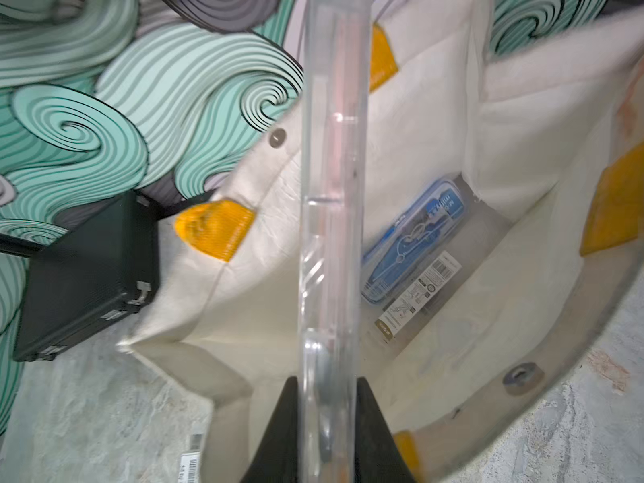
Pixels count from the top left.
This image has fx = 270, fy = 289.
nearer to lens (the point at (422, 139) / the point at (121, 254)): the point at (422, 139)
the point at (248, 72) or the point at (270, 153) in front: the point at (270, 153)
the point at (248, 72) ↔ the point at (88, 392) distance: 552 millimetres
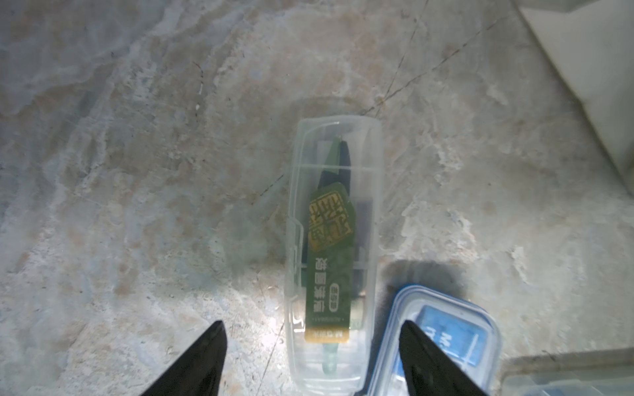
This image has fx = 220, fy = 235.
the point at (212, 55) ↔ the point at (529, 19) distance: 164 millimetres
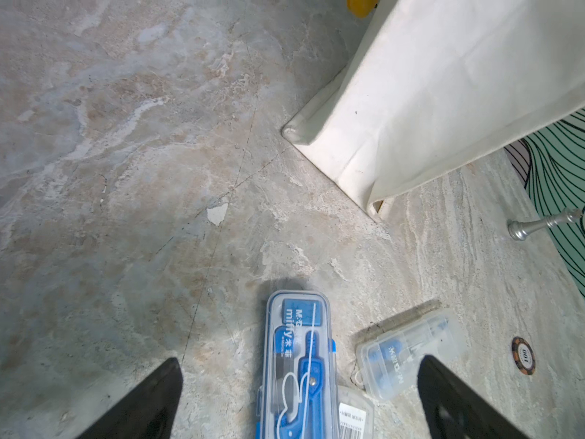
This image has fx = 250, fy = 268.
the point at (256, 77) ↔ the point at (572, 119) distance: 572 millimetres
